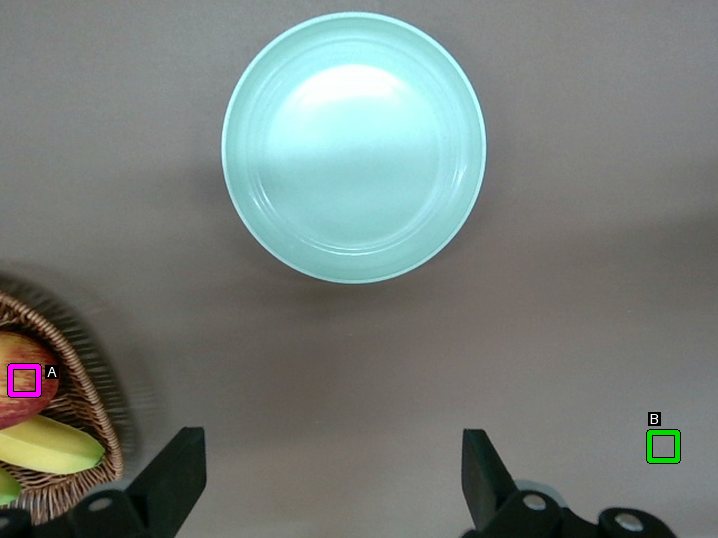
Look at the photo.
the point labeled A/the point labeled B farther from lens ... the point labeled B
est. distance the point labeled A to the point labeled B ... 0.638 m
